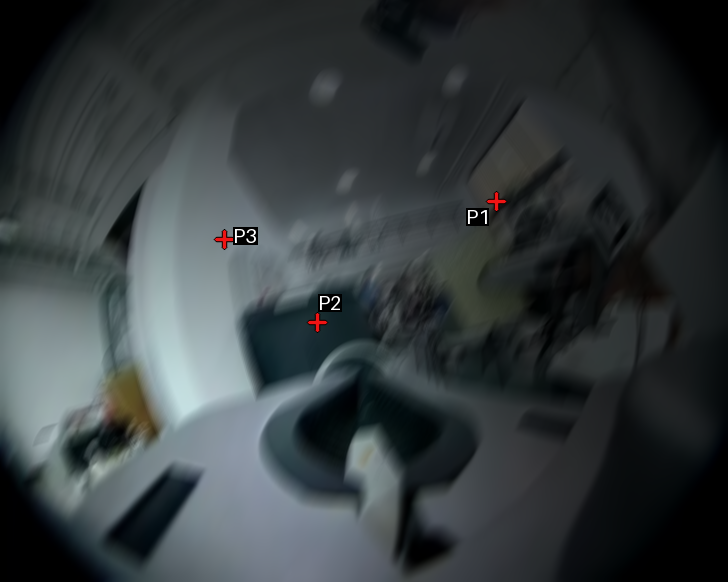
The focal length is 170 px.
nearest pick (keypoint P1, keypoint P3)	keypoint P3
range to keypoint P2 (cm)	64
